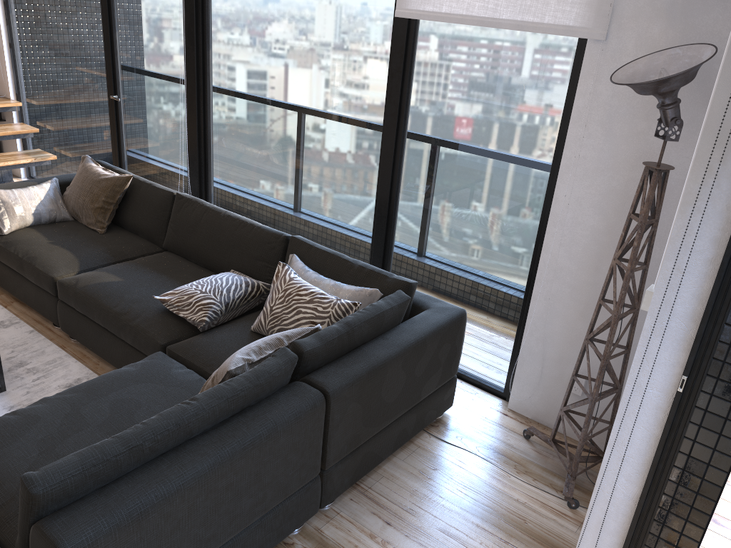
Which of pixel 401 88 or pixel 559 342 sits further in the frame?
pixel 401 88

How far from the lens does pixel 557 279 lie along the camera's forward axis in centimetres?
290

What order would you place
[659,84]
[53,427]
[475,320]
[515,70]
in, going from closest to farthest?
1. [659,84]
2. [53,427]
3. [515,70]
4. [475,320]

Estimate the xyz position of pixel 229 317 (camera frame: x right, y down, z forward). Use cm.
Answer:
(-67, 17, 312)

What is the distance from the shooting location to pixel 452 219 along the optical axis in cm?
327

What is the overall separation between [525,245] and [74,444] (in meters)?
2.11

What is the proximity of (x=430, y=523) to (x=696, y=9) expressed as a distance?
7.09 feet

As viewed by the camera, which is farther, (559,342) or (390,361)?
(559,342)

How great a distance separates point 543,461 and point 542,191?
1.24 metres

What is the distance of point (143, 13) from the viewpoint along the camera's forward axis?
438cm

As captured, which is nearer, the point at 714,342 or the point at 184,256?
the point at 714,342

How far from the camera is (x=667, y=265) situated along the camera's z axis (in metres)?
1.63

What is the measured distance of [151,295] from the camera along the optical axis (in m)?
3.24

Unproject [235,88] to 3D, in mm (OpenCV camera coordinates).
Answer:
(-825, -1240, 4009)

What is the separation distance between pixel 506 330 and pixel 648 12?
157 cm

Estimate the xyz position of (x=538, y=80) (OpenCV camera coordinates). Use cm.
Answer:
(76, -90, 279)

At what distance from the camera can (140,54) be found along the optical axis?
4528mm

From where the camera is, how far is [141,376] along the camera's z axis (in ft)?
8.48

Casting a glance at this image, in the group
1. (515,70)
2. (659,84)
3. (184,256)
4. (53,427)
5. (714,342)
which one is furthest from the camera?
(184,256)

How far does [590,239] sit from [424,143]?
3.25 feet

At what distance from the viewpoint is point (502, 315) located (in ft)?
10.6

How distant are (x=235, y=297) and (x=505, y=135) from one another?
1.50 meters

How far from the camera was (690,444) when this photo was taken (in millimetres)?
1722
